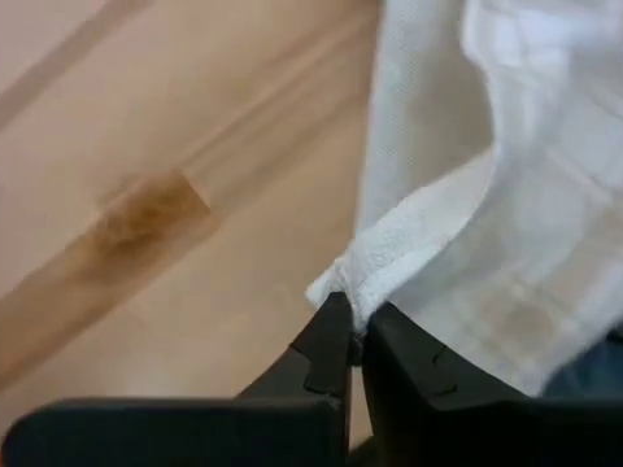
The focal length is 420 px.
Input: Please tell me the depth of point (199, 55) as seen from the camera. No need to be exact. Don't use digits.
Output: Twenty-four centimetres.
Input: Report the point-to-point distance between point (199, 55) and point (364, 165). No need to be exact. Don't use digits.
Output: Eleven centimetres.
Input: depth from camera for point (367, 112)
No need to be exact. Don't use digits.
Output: Twenty-three centimetres.
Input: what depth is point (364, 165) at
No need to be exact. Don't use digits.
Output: Twenty-three centimetres.
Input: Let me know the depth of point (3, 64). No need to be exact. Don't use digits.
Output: Twenty-four centimetres.
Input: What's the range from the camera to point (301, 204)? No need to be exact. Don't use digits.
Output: Twenty-four centimetres.
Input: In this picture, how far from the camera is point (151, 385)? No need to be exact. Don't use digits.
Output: Twenty-five centimetres.
